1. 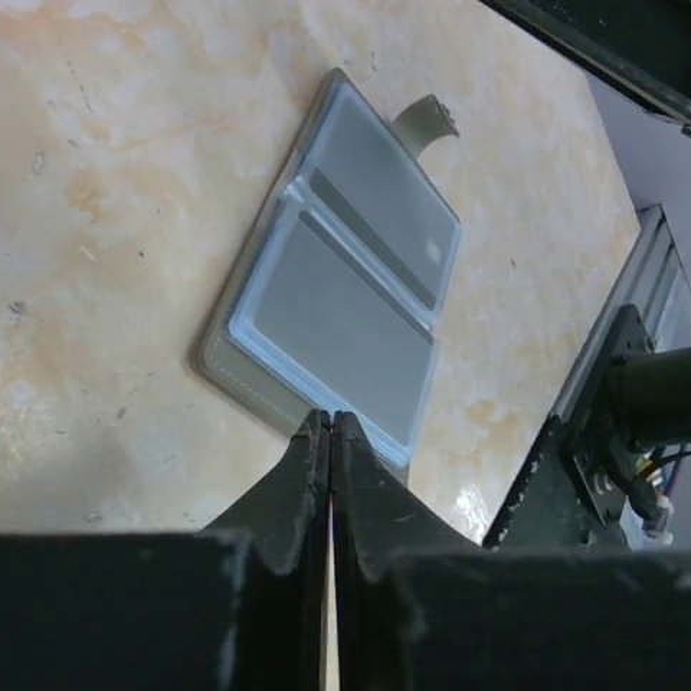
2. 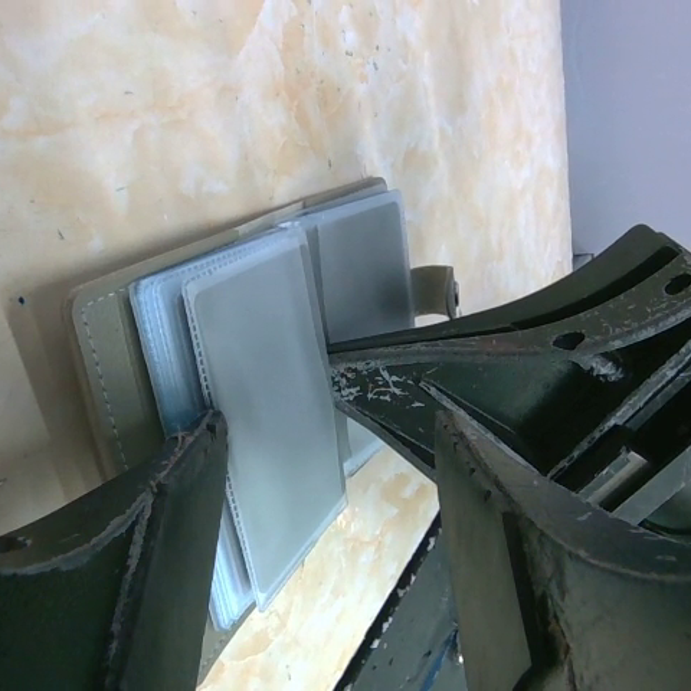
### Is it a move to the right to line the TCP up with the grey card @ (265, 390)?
no

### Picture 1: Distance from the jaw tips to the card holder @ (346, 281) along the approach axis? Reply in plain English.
8.9 cm from the fingertips.

